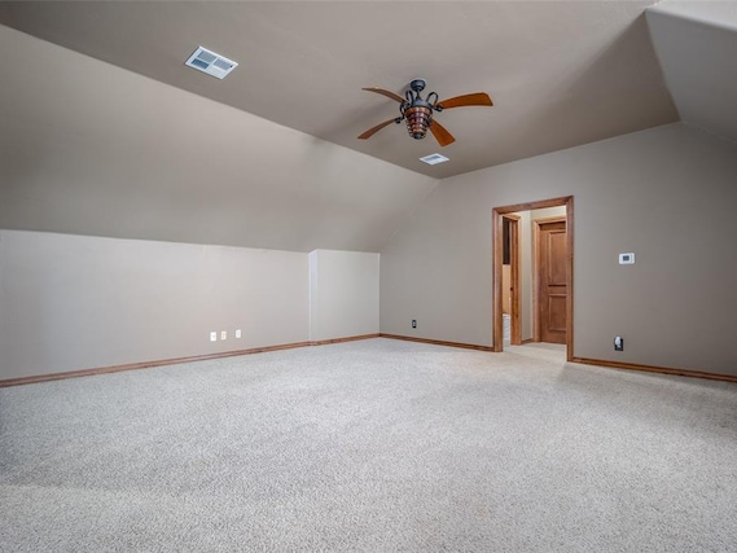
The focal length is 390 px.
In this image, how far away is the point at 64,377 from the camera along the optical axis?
4.09m

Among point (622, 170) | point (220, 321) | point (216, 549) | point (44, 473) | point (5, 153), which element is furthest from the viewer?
point (220, 321)

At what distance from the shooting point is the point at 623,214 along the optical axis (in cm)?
444

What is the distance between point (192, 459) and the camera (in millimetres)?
2189

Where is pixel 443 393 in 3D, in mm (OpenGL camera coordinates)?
(682, -1052, -3462)

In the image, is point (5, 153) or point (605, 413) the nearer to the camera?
point (605, 413)

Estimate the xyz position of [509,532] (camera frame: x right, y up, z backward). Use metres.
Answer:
(0.56, -1.01, -1.50)

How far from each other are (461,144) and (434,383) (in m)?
2.86

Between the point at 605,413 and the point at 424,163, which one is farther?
the point at 424,163

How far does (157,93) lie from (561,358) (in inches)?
214

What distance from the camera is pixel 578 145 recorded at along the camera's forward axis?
4.74 meters

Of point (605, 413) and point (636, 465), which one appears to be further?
point (605, 413)

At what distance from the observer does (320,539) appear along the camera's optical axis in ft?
4.86

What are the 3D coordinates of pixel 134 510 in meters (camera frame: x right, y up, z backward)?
(-1.01, -1.01, -1.69)

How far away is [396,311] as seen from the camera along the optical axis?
689 cm

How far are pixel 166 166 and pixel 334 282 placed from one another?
3.22 meters

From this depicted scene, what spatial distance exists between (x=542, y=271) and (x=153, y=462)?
6310 mm

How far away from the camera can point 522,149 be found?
4858 mm

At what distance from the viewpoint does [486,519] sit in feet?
5.20

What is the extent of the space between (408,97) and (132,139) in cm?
259

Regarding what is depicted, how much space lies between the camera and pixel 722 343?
3810mm

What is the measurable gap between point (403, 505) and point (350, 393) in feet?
5.98

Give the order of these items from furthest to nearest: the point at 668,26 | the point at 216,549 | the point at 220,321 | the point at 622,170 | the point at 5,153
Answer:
the point at 220,321 > the point at 622,170 > the point at 5,153 > the point at 668,26 > the point at 216,549
